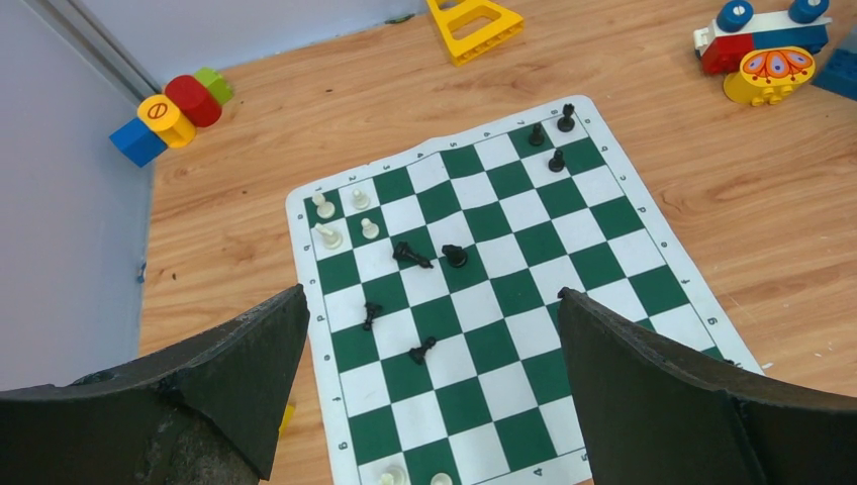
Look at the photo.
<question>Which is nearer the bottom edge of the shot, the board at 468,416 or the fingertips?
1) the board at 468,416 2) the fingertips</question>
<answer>1</answer>
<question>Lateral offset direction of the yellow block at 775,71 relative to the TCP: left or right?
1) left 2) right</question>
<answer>2</answer>
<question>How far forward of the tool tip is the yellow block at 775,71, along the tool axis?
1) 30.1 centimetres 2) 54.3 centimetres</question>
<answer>1</answer>
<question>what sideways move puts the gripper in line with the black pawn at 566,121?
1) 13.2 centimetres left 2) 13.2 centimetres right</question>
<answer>2</answer>
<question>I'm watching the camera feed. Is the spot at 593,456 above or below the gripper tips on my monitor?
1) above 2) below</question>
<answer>2</answer>
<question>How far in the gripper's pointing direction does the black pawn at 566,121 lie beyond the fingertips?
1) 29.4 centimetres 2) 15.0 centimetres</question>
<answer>1</answer>
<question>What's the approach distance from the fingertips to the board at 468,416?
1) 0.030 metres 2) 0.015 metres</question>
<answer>1</answer>
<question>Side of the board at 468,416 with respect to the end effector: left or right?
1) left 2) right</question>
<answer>2</answer>
